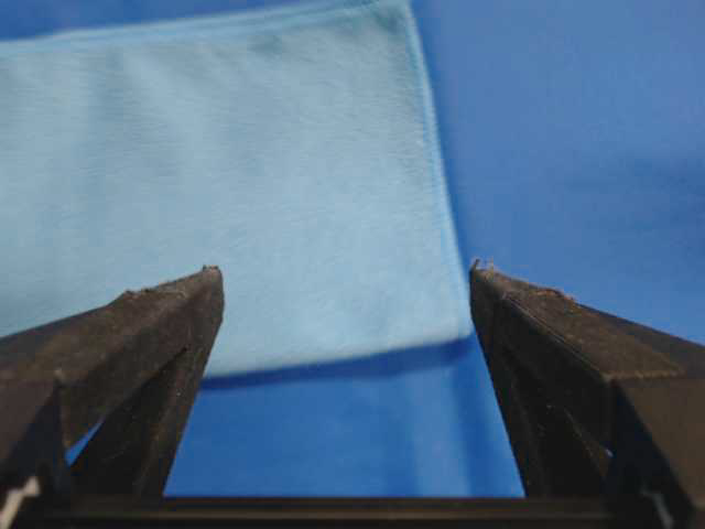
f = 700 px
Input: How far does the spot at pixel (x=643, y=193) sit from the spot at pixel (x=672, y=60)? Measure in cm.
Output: ~5.9 centimeters
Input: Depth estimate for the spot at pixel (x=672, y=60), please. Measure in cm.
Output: It's about 28.3 centimeters away.
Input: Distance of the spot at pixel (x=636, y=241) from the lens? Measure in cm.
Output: About 26.7 centimeters.
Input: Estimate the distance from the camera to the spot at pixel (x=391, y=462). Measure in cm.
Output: Roughly 24.8 centimeters from the viewpoint.
